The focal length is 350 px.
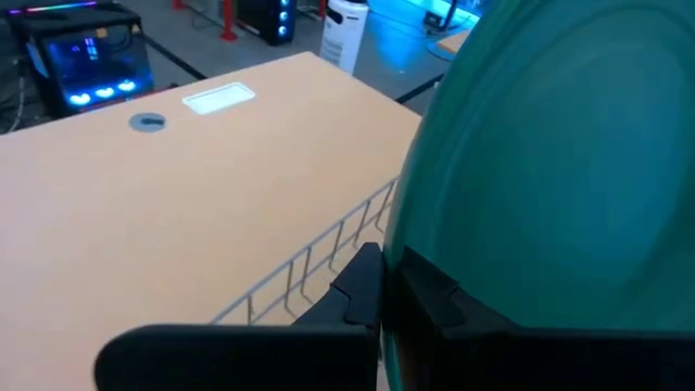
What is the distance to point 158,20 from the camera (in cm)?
281.3

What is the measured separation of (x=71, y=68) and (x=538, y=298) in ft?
6.976

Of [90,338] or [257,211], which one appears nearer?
[90,338]

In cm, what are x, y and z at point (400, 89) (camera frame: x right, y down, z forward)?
(39.3, -87.4, 280.9)

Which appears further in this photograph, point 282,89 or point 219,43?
point 219,43

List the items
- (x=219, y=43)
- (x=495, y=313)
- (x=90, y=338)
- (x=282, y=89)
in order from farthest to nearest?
1. (x=219, y=43)
2. (x=282, y=89)
3. (x=90, y=338)
4. (x=495, y=313)

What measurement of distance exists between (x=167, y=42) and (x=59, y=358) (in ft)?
8.957

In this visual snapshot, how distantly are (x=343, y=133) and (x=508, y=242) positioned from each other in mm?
830

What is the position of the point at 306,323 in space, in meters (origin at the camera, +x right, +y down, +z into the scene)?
(-0.008, 0.021, 0.060)

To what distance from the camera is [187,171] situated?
0.716m

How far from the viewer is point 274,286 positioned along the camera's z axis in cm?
56.8

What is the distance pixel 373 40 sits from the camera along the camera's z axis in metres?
3.428

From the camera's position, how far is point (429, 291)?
72 mm

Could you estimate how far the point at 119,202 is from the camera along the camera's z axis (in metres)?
0.625

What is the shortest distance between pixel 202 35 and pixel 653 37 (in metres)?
3.204

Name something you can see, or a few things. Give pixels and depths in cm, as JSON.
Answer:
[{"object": "plate", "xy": [554, 186], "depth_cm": 13.6}]

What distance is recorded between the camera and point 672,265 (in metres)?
0.158

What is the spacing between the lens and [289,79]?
108.4cm
